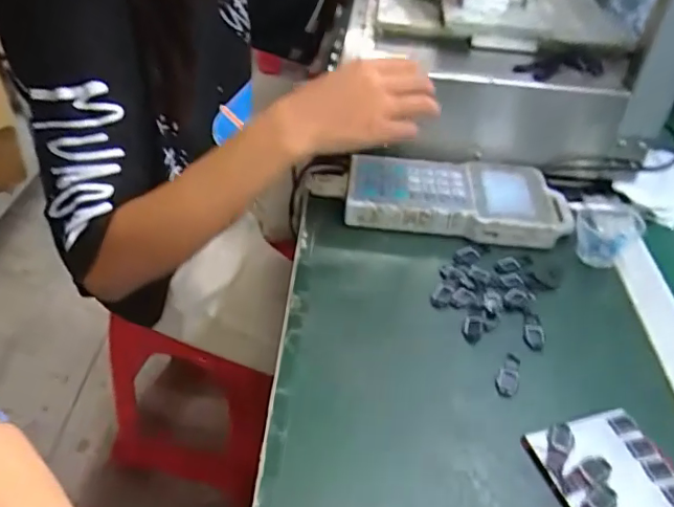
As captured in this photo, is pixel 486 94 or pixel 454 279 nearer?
pixel 454 279

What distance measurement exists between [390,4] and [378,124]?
240mm

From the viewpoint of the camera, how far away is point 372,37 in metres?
0.67

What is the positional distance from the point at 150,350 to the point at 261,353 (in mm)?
244

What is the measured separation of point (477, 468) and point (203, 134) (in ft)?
1.87

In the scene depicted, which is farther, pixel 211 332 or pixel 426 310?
pixel 211 332

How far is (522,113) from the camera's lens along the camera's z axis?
623mm

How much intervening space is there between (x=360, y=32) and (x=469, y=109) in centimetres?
16.4

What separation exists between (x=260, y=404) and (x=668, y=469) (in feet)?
2.81

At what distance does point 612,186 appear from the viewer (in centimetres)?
64.1

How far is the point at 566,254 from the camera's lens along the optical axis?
1.859 ft

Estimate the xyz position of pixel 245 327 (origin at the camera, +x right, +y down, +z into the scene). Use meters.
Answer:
(-0.116, 0.093, 0.734)

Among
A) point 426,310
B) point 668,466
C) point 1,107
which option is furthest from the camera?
point 1,107

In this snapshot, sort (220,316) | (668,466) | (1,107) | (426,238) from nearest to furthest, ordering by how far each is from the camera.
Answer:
1. (668,466)
2. (426,238)
3. (220,316)
4. (1,107)

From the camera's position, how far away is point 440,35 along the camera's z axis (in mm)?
651

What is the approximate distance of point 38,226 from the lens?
1.45 meters

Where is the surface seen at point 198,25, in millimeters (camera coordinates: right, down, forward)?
(-158, -258, 660)

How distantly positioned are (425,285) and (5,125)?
1109mm

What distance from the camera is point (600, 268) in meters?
0.56

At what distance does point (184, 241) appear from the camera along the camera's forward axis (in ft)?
1.89

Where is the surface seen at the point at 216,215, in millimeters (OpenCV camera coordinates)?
(-116, -37, 557)

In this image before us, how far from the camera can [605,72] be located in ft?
2.05

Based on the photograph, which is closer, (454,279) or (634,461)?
(634,461)
